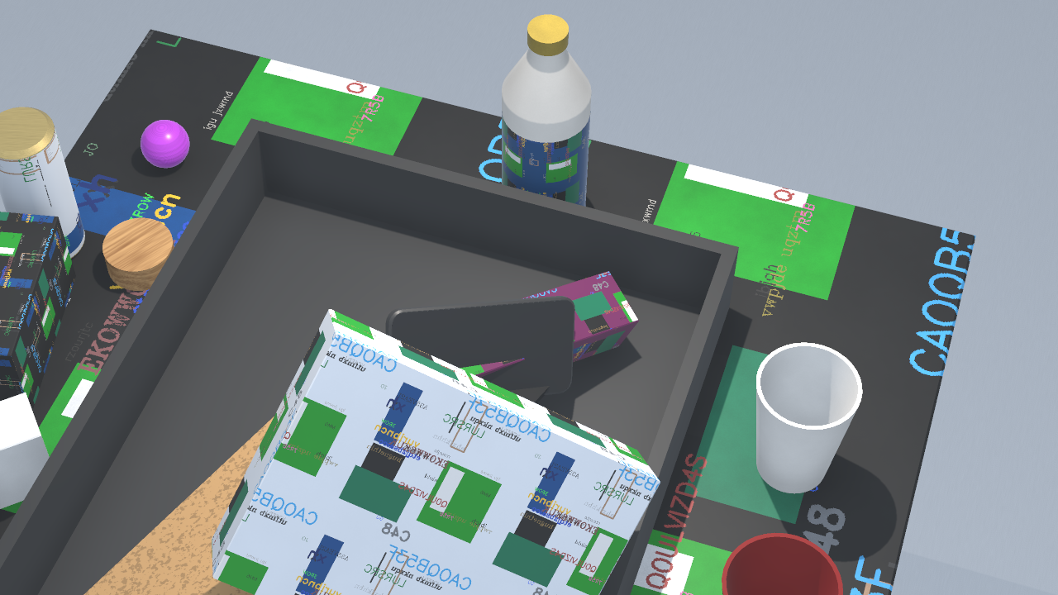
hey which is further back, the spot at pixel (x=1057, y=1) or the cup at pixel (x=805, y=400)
spot at pixel (x=1057, y=1)
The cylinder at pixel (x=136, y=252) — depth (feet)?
4.7
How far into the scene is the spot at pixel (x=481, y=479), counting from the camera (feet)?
3.7
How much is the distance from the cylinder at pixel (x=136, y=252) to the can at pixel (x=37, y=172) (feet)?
0.3
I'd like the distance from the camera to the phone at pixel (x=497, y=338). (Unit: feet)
4.3
